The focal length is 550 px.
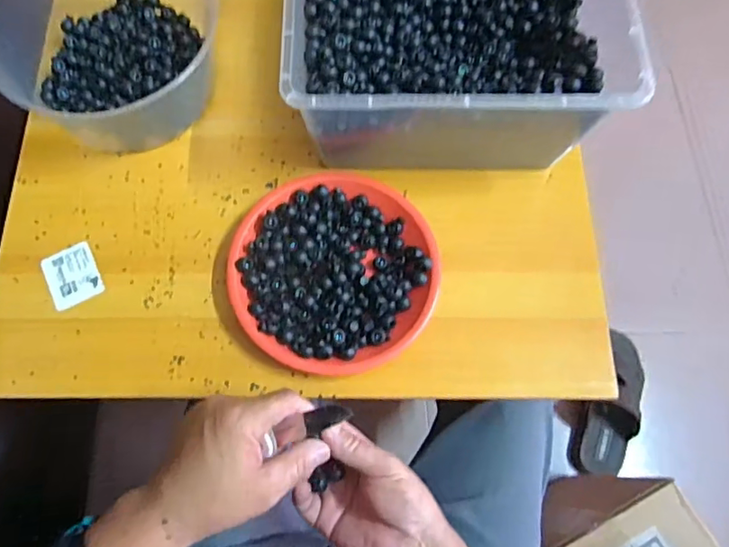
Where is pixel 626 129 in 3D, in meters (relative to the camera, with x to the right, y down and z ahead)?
(0.529, -0.292, 1.152)

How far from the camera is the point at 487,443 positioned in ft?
1.97

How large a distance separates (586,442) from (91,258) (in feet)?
2.67

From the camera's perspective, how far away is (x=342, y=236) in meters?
0.54

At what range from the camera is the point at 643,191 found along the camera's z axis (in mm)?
1148

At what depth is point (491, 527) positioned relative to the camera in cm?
58.0

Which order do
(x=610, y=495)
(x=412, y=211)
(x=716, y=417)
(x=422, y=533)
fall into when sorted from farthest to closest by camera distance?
(x=716, y=417) → (x=610, y=495) → (x=412, y=211) → (x=422, y=533)

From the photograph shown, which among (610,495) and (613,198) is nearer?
(610,495)

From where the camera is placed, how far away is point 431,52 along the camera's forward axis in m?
0.56

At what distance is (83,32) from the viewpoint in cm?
58.6

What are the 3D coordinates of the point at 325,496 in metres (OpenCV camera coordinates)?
(-0.032, 0.179, 0.437)

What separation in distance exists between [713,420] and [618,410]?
10.42 inches

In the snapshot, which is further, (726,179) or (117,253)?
(726,179)

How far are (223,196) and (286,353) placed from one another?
0.19m

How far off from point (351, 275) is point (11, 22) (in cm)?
42.5

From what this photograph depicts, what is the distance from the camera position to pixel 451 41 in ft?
1.90

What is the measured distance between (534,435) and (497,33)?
43.0 cm

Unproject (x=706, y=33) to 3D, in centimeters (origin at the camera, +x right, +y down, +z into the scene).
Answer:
(91.6, -64.6, 154.4)

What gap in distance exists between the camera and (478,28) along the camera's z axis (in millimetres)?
574

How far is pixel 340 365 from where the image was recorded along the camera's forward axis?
493 millimetres

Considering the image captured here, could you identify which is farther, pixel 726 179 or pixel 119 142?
pixel 726 179

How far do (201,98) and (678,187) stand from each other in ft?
3.06

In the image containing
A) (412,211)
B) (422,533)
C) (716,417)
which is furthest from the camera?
(716,417)
